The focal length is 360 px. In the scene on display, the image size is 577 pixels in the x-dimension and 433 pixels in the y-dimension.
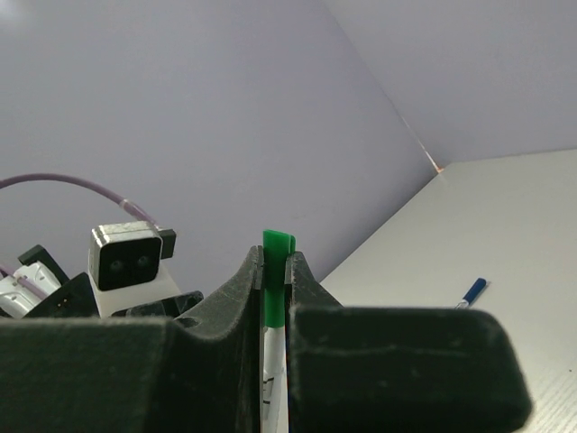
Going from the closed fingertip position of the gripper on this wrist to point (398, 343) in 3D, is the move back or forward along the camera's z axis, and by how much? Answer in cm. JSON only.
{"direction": "back", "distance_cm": 11.7}

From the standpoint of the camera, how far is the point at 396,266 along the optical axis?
0.668 m

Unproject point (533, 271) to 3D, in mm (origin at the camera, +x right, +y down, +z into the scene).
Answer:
(305, 74, 451)

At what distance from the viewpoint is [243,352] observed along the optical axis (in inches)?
3.20

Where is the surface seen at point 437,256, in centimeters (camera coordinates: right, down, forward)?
(24.5, 7.4, 61.0)

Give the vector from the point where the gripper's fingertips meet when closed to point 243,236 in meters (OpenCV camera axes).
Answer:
(-0.115, 0.036, 0.666)

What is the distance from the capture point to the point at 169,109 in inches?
29.50

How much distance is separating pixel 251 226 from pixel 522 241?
531mm

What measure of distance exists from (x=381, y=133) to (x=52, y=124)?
73.1 centimetres

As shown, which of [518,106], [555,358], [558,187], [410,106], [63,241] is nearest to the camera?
[555,358]

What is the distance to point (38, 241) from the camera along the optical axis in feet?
2.270

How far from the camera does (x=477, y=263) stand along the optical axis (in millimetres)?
530

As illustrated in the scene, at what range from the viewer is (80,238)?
2.343 feet

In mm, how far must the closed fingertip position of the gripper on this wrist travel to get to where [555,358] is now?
347

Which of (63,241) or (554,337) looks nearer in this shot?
(554,337)

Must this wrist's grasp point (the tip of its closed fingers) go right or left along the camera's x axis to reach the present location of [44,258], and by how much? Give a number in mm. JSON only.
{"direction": "left", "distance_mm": 300}

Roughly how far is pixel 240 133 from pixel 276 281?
0.696 metres

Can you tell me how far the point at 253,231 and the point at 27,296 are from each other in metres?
0.483

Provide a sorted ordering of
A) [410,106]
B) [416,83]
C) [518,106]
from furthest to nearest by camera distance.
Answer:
[410,106] → [416,83] → [518,106]

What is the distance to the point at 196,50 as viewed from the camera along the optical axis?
0.758 meters

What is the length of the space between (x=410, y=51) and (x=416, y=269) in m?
0.464

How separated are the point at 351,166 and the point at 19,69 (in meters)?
0.716

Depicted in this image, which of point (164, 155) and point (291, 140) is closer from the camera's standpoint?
point (164, 155)

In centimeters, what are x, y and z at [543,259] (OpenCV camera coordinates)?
(32.2, 5.9, 45.5)

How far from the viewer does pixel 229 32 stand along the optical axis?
77.6 cm

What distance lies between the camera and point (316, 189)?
86.2 cm
